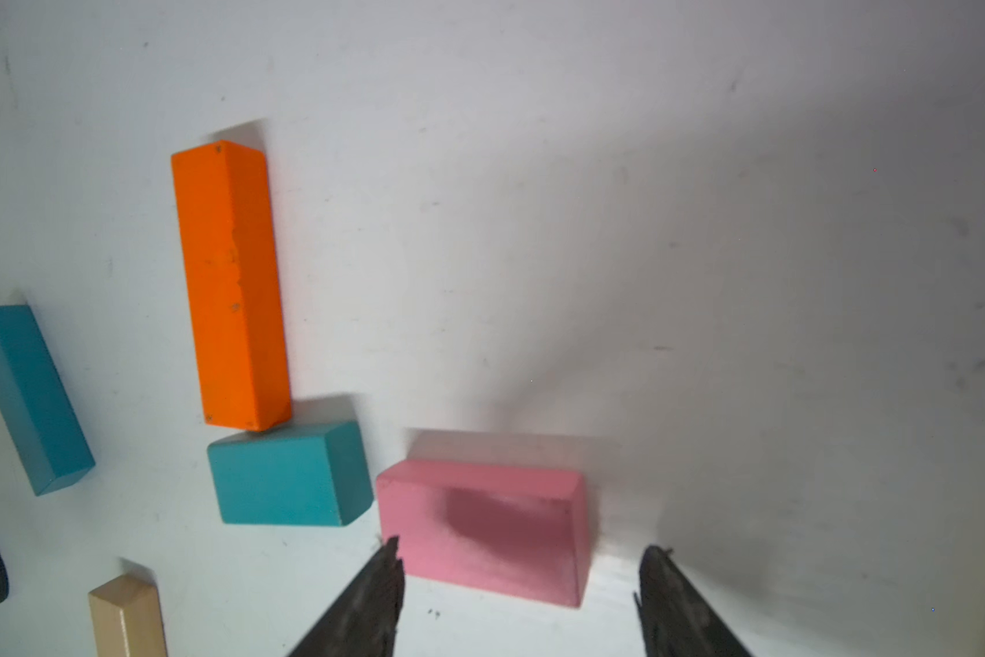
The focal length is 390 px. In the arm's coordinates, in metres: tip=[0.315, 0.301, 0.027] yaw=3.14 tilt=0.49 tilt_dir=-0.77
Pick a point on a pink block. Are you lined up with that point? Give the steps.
Pink block: pixel (491, 527)
Going straight down, the gripper lands at: (536, 558)
Offset right in the image ~ -0.012 m
Offset up in the image ~ 0.005 m
Image right, in the arm's axes = (cos(yaw), sin(yaw)) = (cos(3.14), sin(3.14)) = (-1.000, 0.002)
Image up, in the arm's axes = (-sin(yaw), cos(yaw)) = (-0.002, -1.000)
Move = offset right * image right + offset up * image up = -0.012 * (-1.000, 0.002) + 0.005 * (-0.002, -1.000) = (0.012, -0.005) m
Goal = tip + move = (0.315, 0.301) + (0.012, -0.005) = (0.327, 0.296) m
Length of the move = sqrt(0.012**2 + (-0.005)**2) = 0.013 m
Lined up (within 0.02 m)? 0.013 < 0.02, so yes
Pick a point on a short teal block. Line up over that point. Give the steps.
Short teal block: pixel (290, 474)
Going straight down, the gripper lands at: (536, 558)
Offset right in the image ~ -0.081 m
Offset up in the image ~ 0.008 m
Image right, in the arm's axes = (cos(yaw), sin(yaw)) = (cos(3.14), sin(3.14)) = (-1.000, 0.002)
Image up, in the arm's axes = (-sin(yaw), cos(yaw)) = (-0.002, -1.000)
Move = offset right * image right + offset up * image up = -0.081 * (-1.000, 0.002) + 0.008 * (-0.002, -1.000) = (0.081, -0.008) m
Goal = tip + move = (0.315, 0.301) + (0.081, -0.008) = (0.396, 0.293) m
Length of the move = sqrt(0.081**2 + (-0.008)**2) = 0.081 m
Already lined up (within 0.02 m)? 0.081 >= 0.02, so no
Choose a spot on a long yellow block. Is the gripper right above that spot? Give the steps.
Long yellow block: pixel (124, 604)
Going straight down, the gripper lands at: (536, 558)
Offset right in the image ~ -0.198 m
Offset up in the image ~ -0.072 m
Image right, in the arm's axes = (cos(yaw), sin(yaw)) = (cos(3.14), sin(3.14)) = (-1.000, 0.002)
Image up, in the arm's axes = (-sin(yaw), cos(yaw)) = (-0.002, -1.000)
Move = offset right * image right + offset up * image up = -0.198 * (-1.000, 0.002) + (-0.072) * (-0.002, -1.000) = (0.198, 0.072) m
Goal = tip + move = (0.315, 0.301) + (0.198, 0.072) = (0.513, 0.373) m
Length of the move = sqrt(0.198**2 + 0.072**2) = 0.211 m
Lined up (within 0.02 m)? 0.211 >= 0.02, so no
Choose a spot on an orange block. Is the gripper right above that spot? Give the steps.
Orange block: pixel (221, 184)
Going straight down, the gripper lands at: (536, 558)
Offset right in the image ~ -0.100 m
Offset up in the image ~ 0.092 m
Image right, in the arm's axes = (cos(yaw), sin(yaw)) = (cos(3.14), sin(3.14)) = (-1.000, 0.002)
Image up, in the arm's axes = (-sin(yaw), cos(yaw)) = (-0.002, -1.000)
Move = offset right * image right + offset up * image up = -0.100 * (-1.000, 0.002) + 0.092 * (-0.002, -1.000) = (0.100, -0.092) m
Goal = tip + move = (0.315, 0.301) + (0.100, -0.092) = (0.415, 0.209) m
Length of the move = sqrt(0.100**2 + (-0.092)**2) = 0.136 m
Lined up (within 0.02 m)? 0.136 >= 0.02, so no
